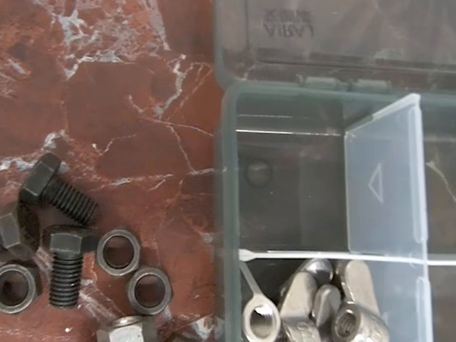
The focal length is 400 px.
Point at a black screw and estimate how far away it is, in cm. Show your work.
Location: (46, 188)
Edges: (29, 174), (90, 198)
Span in the image = √((90 - 29)² + (198 - 174)²) = 66 px
True span ≈ 2.8 cm
Distance from the camera = focal length · true span / span in the image = 400 · 2.8 / 66 = 17.0 cm
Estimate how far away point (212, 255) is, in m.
0.203
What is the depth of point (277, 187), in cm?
20.8
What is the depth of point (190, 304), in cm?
19.9
